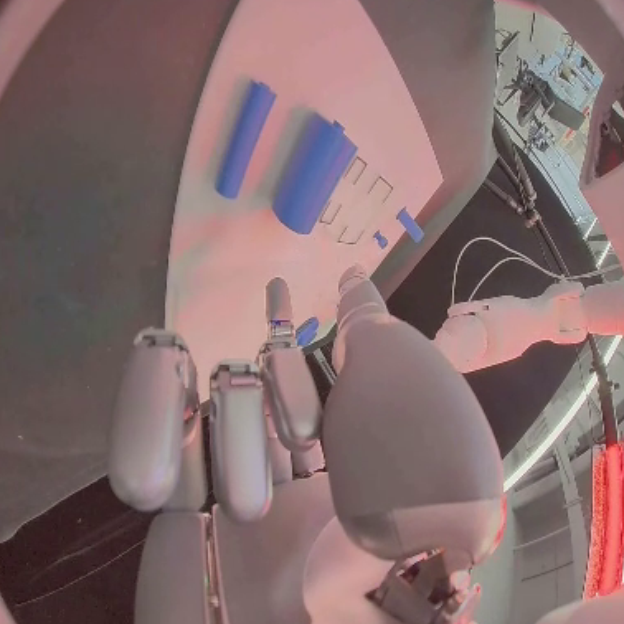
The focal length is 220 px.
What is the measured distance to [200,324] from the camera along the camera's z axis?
192 mm

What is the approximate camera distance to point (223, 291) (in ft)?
0.607

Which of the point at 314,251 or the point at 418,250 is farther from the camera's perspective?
the point at 418,250

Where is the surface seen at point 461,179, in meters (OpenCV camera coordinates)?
(0.317, -0.242, 0.391)

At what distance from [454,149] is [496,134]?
43.5 centimetres

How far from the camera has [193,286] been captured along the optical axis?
158 mm

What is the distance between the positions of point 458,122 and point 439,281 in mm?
574

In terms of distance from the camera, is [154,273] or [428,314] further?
[428,314]

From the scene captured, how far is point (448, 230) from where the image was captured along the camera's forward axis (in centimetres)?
67.6

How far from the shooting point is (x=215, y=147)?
102mm

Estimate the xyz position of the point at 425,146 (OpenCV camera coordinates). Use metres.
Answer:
(0.130, -0.163, 0.221)

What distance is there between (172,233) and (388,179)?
211 mm

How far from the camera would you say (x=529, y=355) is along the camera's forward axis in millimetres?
736

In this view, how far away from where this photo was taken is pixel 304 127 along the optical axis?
0.414 feet

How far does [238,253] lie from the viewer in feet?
0.549

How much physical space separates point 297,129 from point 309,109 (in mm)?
12

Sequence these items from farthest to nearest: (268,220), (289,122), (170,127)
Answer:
(268,220)
(289,122)
(170,127)

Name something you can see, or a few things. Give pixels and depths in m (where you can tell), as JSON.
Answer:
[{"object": "board", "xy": [321, 33]}, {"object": "cylinder", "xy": [309, 174], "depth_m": 0.131}]
